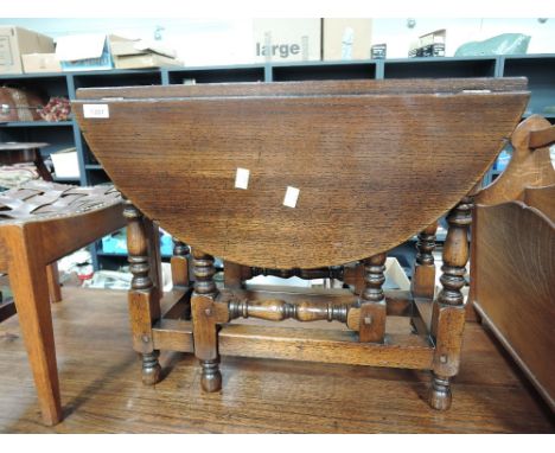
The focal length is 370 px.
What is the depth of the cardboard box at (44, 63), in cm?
269.3
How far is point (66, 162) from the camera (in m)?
2.912
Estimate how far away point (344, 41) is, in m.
2.434
